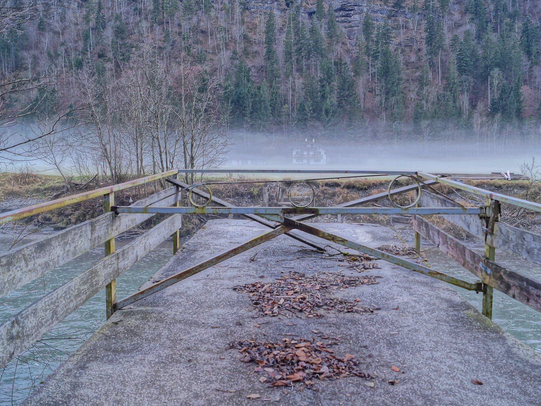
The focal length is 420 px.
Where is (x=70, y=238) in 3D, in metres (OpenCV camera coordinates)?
(-1.44, 0.26, 3.13)

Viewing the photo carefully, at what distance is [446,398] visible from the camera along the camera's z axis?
240 cm

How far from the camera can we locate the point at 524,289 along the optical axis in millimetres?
3031

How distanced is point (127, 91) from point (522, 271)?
20.3m

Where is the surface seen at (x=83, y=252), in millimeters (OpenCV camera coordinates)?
(-1465, 386, 3403)

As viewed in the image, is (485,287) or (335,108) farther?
(335,108)

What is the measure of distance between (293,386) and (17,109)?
4.56 metres

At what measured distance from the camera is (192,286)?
4.82 meters

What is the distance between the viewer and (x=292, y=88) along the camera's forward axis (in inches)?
2718

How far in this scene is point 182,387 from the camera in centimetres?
262

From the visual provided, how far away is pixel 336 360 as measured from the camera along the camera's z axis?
2885 millimetres

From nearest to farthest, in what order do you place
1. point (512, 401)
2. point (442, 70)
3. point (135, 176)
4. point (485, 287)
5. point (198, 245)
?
point (512, 401), point (485, 287), point (198, 245), point (135, 176), point (442, 70)

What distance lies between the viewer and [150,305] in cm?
421

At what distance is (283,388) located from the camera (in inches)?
100

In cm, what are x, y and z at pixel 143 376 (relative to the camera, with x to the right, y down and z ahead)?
(-82, 112, 277)

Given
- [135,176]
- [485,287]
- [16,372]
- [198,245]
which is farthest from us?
[135,176]

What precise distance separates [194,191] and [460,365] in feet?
15.1

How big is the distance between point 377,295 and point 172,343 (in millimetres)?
2180

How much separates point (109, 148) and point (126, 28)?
6945 cm

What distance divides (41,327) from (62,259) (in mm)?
507

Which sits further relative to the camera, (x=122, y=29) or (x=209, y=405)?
(x=122, y=29)

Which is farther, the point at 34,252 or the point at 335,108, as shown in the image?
the point at 335,108

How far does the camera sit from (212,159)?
69.5ft
